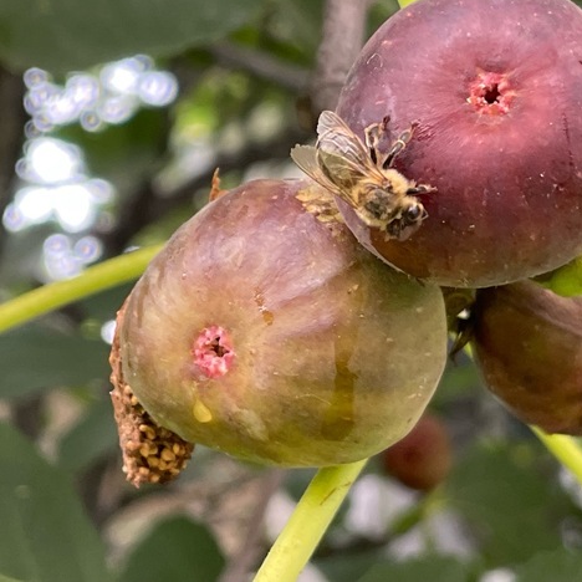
Q: Could you tell me the width of the fig at [280, 332]? Spell it out.
A: thirty-three millimetres
Q: Estimate the camera's range to the fig at [280, 332]. Spell it out.
A: one hundred fifty-two millimetres
Q: I want to know how far the fig at [280, 332] is from the honey bee at [364, 174]. Spell it out.
A: twenty-two millimetres
